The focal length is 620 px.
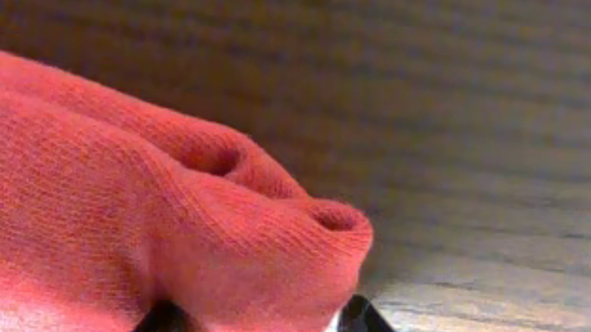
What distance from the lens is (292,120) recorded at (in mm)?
92

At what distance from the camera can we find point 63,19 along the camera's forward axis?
85mm

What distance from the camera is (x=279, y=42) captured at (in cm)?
8.7

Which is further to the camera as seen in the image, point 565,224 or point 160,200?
point 565,224

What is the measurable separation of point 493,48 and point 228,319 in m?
0.054

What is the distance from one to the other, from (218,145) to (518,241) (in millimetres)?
51

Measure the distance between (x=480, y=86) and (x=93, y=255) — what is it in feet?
0.199

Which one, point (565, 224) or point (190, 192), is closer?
point (190, 192)

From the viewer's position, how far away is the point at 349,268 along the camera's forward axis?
0.279 feet

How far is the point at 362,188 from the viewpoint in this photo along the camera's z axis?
0.318 ft

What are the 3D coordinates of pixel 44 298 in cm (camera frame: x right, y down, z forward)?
(-3.7, 1.9, 8.9)

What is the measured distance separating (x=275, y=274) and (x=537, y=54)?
0.049 metres

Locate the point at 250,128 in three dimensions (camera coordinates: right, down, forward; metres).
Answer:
(-0.007, -0.006, 0.092)

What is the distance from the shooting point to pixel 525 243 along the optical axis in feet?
0.335

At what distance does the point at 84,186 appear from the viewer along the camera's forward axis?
0.082 meters

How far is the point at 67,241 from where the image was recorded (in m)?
0.085

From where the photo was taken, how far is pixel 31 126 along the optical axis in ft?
0.260

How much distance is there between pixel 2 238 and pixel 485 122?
2.83 inches

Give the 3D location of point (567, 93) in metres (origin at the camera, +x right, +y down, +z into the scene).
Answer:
(0.040, -0.011, 0.092)

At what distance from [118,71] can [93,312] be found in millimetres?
36
